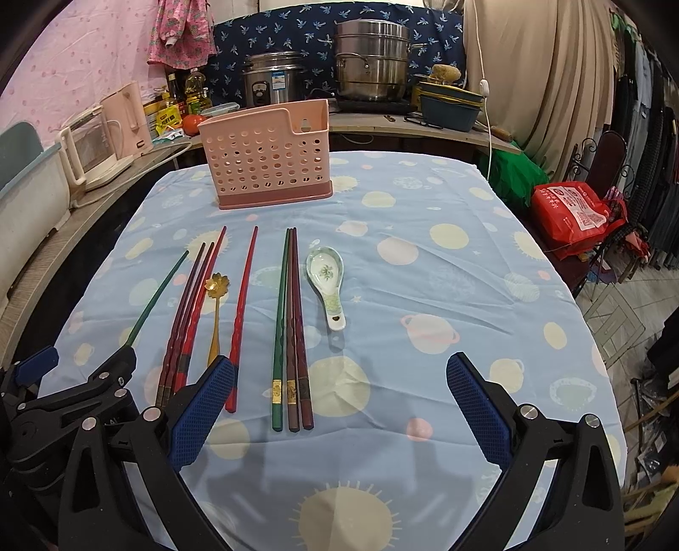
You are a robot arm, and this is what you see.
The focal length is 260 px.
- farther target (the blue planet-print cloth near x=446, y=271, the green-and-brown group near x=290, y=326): blue planet-print cloth
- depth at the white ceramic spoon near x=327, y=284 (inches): 10.2
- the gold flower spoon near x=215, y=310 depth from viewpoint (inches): 9.6
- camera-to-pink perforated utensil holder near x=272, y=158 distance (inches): 13.0
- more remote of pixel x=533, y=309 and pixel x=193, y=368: pixel x=533, y=309
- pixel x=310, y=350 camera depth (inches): 8.4
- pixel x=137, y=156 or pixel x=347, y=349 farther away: pixel x=137, y=156
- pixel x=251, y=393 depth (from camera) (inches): 7.3
